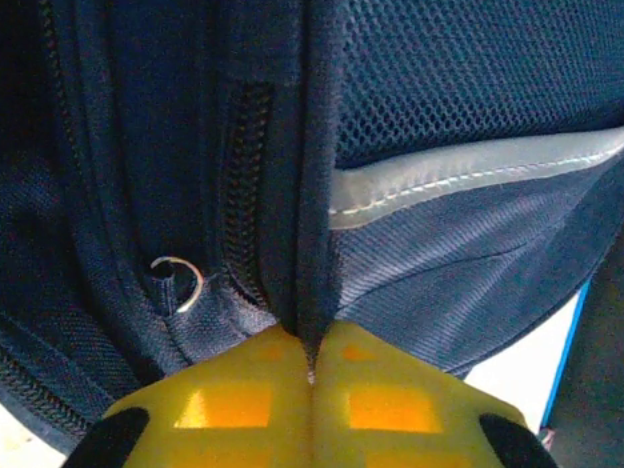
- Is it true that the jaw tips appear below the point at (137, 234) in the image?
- Yes.
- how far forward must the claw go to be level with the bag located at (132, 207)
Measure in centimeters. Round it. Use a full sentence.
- Measured along the approach axis, the fingertips are short of the bag located at (132, 207) by 2 cm.
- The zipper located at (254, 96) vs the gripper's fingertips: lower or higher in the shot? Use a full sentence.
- In the shot, the zipper located at (254, 96) appears higher than the gripper's fingertips.
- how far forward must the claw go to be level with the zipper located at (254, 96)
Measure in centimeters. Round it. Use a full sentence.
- Measured along the approach axis, the fingertips are short of the zipper located at (254, 96) by 1 cm.
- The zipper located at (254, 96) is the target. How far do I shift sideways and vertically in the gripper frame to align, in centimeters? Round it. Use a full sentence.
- The in-plane displacement from the gripper axis to the zipper located at (254, 96) amounts to 1 cm to the left and 5 cm up.
